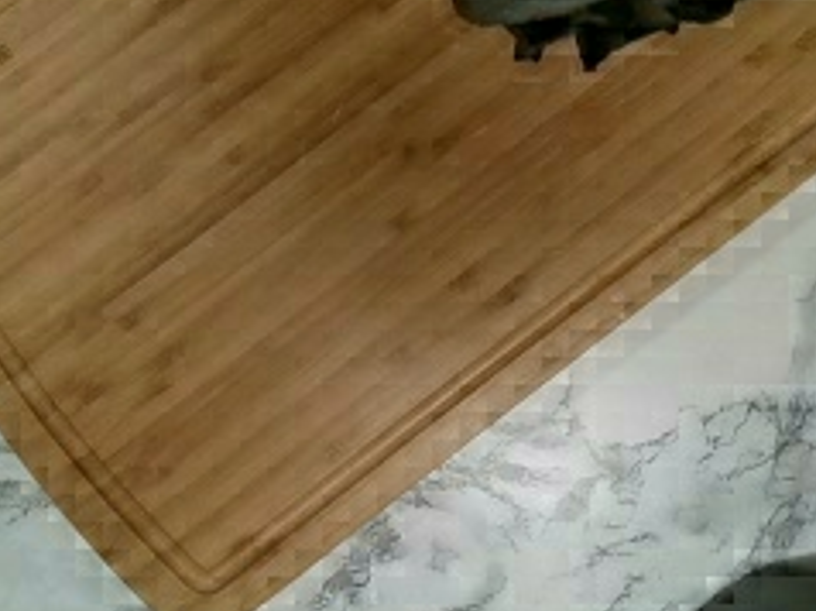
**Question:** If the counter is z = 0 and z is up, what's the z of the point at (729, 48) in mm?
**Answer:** Approximately 20 mm

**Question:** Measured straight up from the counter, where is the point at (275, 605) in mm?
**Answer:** Approximately 0 mm

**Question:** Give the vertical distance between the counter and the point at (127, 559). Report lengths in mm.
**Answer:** Approximately 19 mm

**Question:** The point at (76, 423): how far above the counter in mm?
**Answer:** Approximately 18 mm

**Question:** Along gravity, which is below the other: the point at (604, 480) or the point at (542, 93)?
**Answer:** The point at (604, 480)

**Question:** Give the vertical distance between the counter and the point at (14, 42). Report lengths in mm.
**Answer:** Approximately 18 mm

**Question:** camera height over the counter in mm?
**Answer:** Approximately 451 mm

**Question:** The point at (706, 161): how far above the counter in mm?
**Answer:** Approximately 19 mm

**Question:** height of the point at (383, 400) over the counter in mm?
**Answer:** Approximately 19 mm

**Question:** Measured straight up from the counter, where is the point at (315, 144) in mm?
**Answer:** Approximately 20 mm

